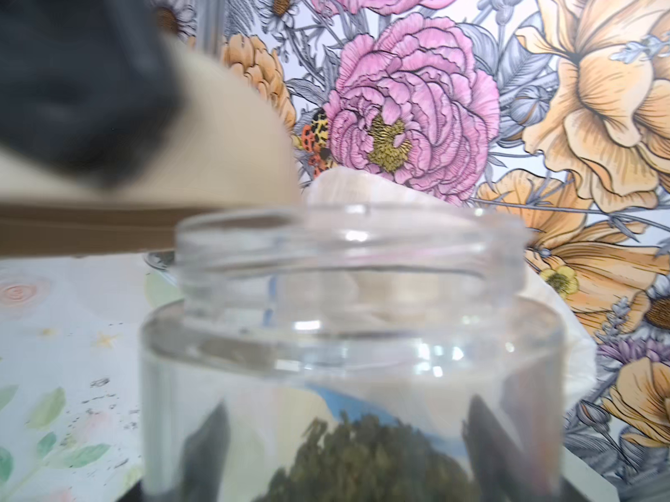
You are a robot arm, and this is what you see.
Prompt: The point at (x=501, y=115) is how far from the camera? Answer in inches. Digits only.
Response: 17.1

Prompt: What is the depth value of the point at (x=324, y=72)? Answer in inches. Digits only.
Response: 22.4

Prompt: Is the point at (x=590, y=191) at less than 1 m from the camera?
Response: Yep

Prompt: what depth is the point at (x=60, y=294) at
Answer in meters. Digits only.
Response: 0.407

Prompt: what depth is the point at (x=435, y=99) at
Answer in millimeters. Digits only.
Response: 477

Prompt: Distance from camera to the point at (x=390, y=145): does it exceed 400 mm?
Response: Yep

